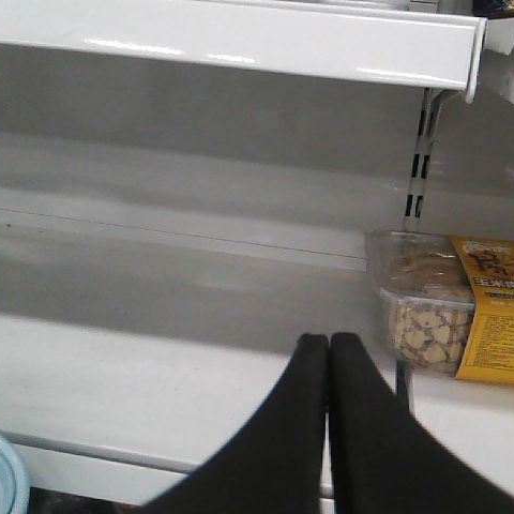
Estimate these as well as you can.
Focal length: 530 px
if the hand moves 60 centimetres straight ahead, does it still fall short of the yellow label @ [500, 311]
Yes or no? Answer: No.
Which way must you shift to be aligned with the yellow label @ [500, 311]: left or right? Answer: Right.
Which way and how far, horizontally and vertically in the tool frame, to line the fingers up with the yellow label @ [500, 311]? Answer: Right: 14.1 centimetres, then down: 13.6 centimetres.
